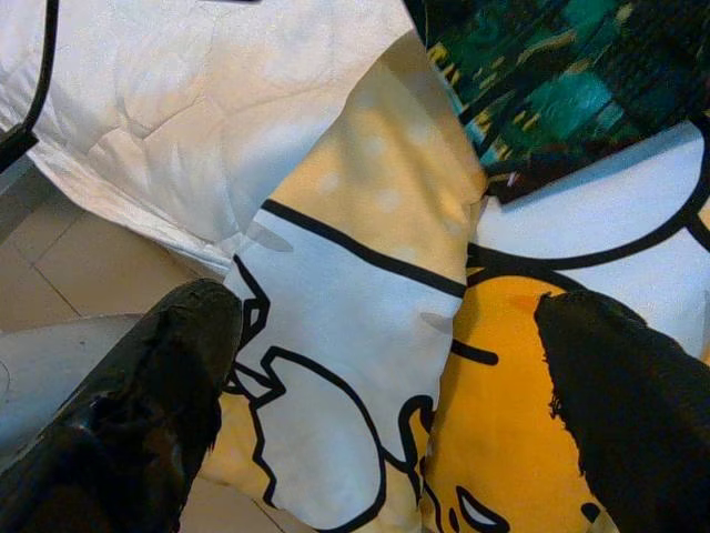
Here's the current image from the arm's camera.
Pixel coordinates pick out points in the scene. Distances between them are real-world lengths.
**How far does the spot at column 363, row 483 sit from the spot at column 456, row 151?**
17.7 centimeters

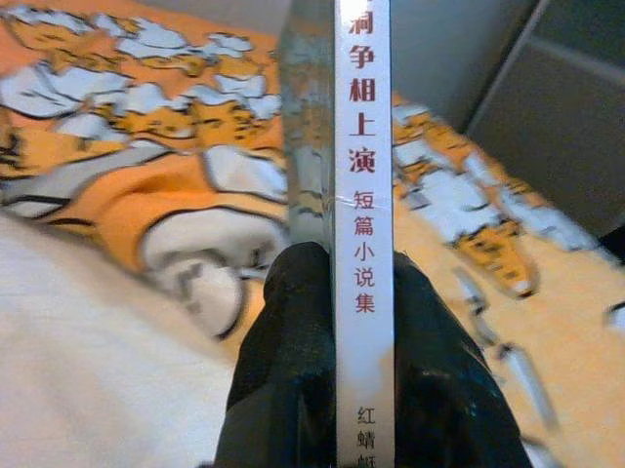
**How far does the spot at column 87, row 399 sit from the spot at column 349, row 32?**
28.1 centimeters

